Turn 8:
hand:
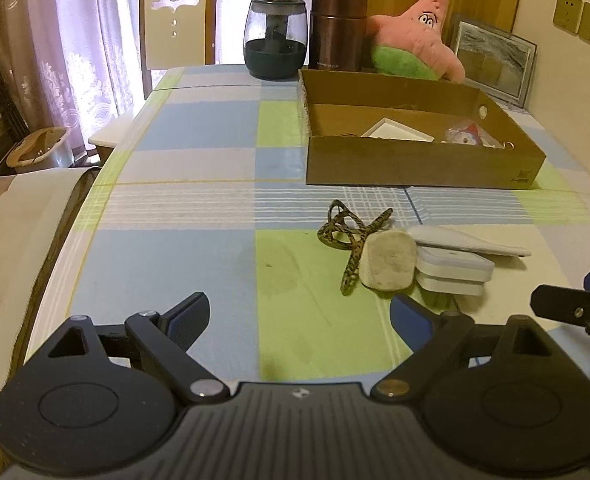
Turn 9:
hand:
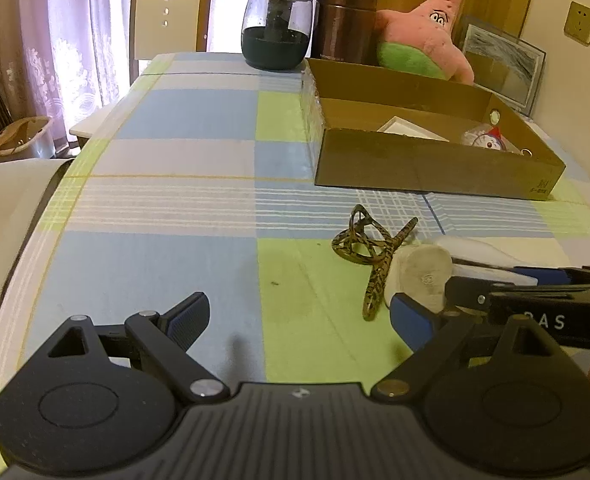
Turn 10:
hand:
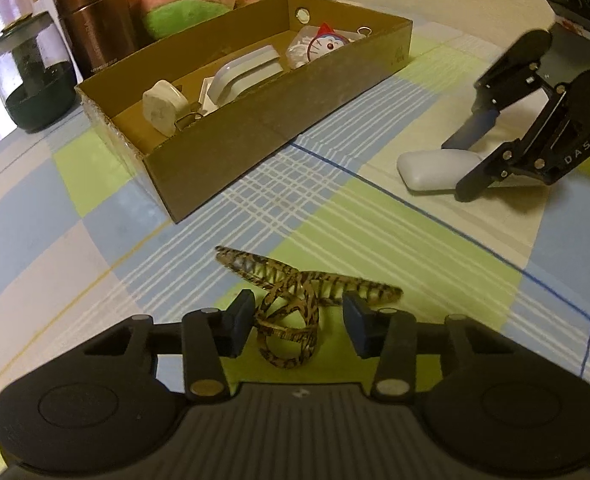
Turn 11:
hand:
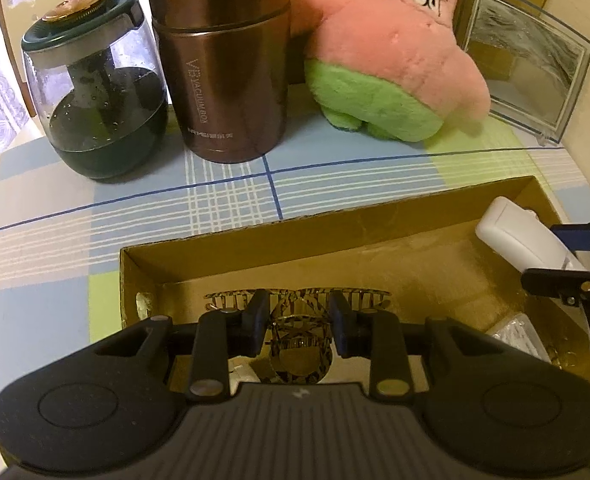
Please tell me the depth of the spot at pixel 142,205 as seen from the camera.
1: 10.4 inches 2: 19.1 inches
1
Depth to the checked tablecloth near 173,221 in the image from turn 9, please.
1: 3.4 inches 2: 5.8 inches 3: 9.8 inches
3
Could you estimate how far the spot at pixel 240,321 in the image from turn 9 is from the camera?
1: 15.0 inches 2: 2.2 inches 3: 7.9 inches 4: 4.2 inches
3
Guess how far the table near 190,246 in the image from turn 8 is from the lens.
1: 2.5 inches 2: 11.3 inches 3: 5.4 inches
2
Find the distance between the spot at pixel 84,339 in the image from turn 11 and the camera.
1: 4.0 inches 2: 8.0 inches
2
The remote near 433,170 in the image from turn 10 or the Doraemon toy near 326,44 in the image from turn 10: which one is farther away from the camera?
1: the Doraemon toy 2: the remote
1
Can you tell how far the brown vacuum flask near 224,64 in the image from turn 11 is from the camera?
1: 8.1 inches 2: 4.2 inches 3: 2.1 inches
1
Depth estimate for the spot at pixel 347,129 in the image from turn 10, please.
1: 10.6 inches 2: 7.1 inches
1
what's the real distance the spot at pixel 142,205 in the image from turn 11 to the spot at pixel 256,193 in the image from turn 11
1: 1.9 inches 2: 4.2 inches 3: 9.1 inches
2
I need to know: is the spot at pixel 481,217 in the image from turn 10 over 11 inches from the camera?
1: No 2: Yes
1
